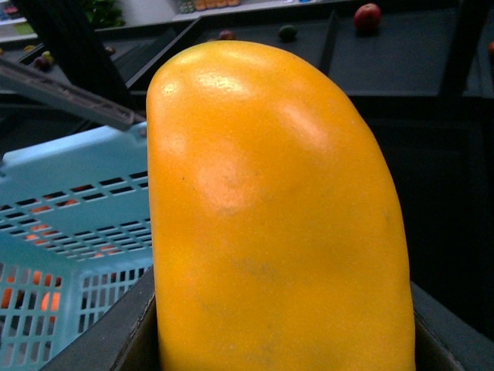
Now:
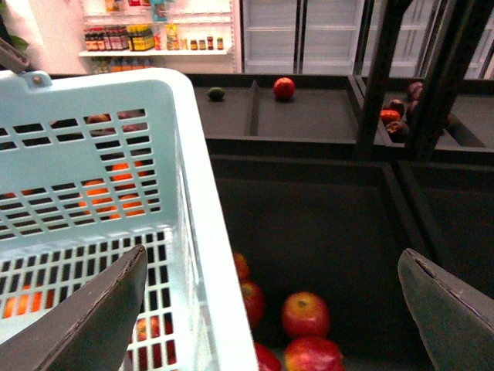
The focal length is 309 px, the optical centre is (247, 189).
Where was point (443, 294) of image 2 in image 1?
on the gripper
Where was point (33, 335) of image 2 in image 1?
on the gripper
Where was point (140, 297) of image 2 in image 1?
on the gripper
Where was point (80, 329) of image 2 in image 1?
on the gripper
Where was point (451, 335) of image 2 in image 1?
on the gripper
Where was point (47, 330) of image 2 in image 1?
on the gripper
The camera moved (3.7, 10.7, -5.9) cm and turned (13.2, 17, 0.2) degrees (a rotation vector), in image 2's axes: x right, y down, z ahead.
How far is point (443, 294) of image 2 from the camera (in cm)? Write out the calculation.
Match in image 1: it moves with the camera, so can't triangulate
Depth ≈ 7.9 cm
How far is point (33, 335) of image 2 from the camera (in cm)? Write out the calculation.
Match in image 1: it moves with the camera, so can't triangulate
Depth ≈ 6.3 cm
